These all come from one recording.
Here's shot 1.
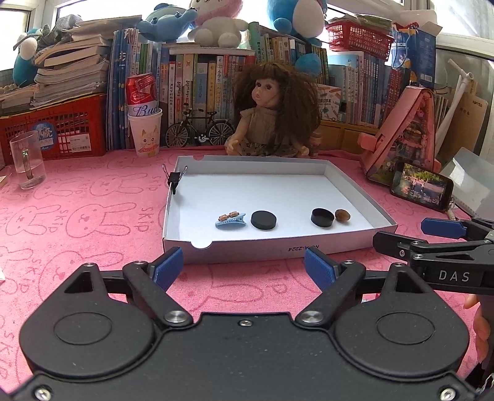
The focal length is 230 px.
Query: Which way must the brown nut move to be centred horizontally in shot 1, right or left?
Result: Left.
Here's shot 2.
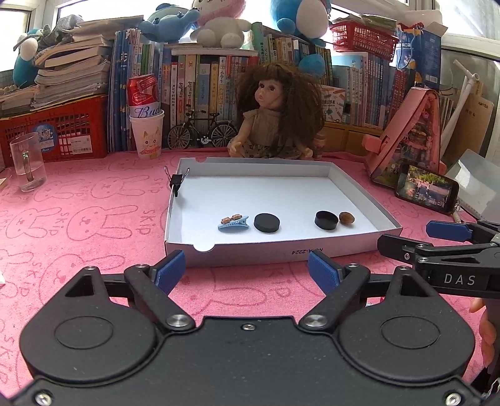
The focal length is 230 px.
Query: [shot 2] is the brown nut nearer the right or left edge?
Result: Right.
